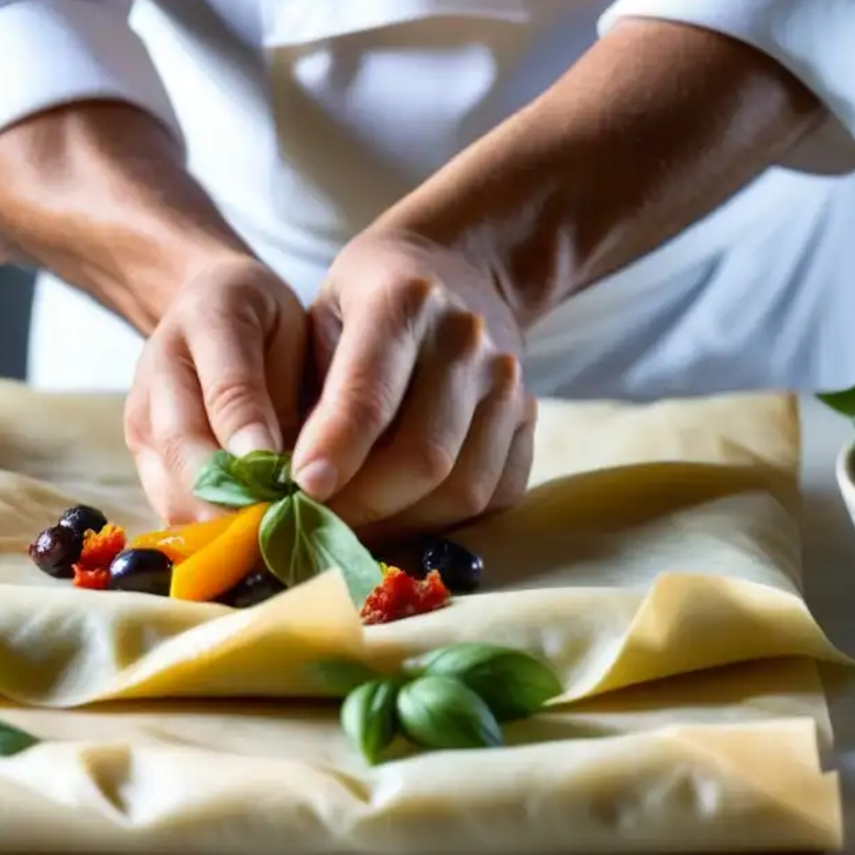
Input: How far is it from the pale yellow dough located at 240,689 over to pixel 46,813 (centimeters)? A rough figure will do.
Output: around 12 cm
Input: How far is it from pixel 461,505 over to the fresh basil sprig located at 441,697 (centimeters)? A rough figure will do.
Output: around 22 cm
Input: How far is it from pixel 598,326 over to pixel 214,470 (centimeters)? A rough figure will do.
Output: around 44 cm
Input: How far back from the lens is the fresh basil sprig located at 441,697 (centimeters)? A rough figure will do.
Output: around 108 cm
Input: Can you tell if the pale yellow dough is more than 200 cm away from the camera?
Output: no
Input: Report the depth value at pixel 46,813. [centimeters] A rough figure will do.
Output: around 105 cm
